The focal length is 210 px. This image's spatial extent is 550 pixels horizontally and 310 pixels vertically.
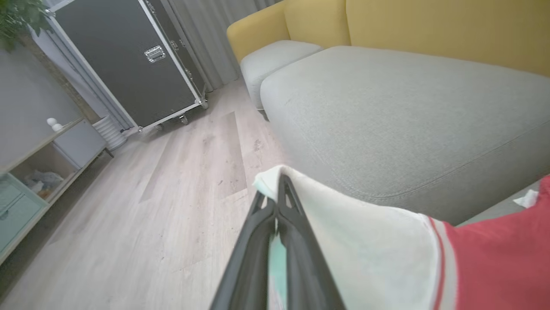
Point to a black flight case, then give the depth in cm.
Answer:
(129, 64), 180.5 cm

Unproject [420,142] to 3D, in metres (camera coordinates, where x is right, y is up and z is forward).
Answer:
(0.285, 0.044, 0.407)

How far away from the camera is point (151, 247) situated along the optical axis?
963 mm

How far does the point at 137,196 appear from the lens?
1.386 metres

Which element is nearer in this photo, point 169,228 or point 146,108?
point 169,228

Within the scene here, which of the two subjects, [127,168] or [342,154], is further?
[127,168]

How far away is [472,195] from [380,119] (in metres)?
0.232

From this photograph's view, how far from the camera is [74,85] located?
225.9 centimetres

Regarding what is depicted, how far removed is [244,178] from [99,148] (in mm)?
1865

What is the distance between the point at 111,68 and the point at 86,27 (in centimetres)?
33.9

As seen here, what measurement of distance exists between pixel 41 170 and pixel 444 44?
281.6 centimetres

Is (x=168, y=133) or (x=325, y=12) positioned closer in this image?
(x=325, y=12)

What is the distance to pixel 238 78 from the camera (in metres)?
3.036

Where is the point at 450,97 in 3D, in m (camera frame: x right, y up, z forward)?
(0.400, 0.153, 0.465)

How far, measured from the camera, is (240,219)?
2.984 feet

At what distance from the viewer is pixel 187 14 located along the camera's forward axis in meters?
2.562

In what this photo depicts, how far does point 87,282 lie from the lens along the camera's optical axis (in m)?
0.924

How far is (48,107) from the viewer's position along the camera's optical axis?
1998mm
